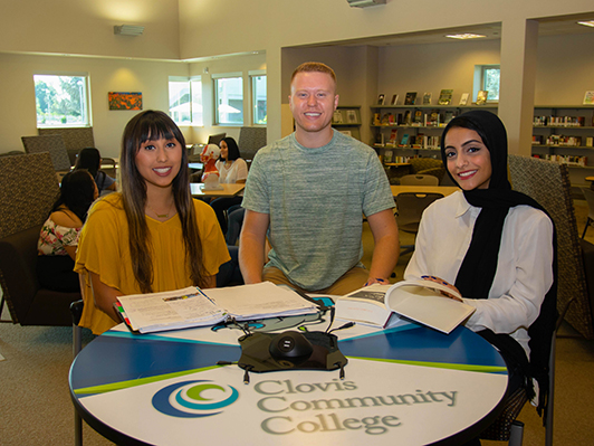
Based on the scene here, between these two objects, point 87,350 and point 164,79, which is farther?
point 164,79

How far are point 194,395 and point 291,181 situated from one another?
1358 mm

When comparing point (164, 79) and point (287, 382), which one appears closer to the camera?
point (287, 382)

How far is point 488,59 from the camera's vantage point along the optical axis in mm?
10657

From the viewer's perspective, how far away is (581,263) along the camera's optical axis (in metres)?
3.29

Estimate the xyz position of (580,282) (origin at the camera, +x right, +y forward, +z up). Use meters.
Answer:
(1.77, 3.34, -0.37)

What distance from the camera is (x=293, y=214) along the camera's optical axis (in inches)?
95.6

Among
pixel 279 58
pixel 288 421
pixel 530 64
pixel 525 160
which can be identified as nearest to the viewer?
pixel 288 421

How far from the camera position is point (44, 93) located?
506 inches

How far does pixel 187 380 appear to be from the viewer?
1266 mm

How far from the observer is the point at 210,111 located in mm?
14551

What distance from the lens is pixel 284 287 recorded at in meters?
1.94

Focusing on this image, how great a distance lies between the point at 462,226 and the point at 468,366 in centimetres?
74

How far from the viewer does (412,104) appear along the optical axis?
1128 cm

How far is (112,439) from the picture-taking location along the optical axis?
1.09m

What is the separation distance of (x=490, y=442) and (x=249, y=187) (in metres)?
1.64

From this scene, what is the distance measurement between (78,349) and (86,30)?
33.7 ft

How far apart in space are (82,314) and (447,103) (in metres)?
10.0

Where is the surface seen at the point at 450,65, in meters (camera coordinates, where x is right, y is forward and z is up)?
(3.17, 11.07, 3.25)

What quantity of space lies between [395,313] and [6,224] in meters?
2.94

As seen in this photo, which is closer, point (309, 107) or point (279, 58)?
point (309, 107)

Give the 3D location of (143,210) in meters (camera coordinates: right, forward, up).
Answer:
(-0.60, 2.12, 0.05)

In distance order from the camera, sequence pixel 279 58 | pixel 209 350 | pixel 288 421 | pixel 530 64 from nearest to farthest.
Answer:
1. pixel 288 421
2. pixel 209 350
3. pixel 530 64
4. pixel 279 58
